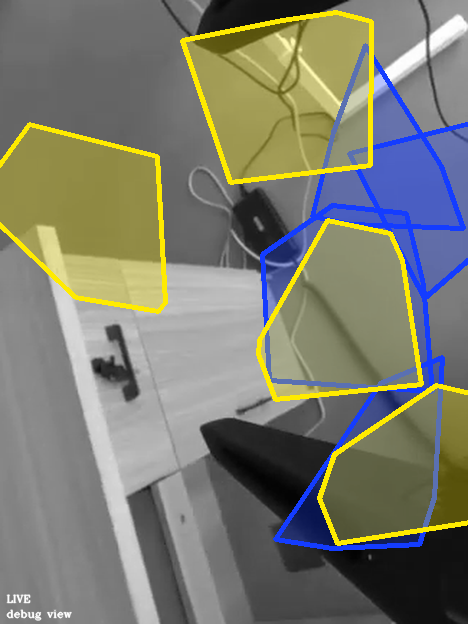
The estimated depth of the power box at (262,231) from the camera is 121 centimeters.
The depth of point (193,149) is 138 centimeters.
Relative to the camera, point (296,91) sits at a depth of 120 centimeters.
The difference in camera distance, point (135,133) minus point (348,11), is 35 centimeters.
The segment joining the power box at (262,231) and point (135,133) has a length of 61 centimeters.
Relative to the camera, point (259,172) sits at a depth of 125 centimeters.
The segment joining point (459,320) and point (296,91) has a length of 71 centimeters.
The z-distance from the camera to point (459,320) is 103 centimeters.
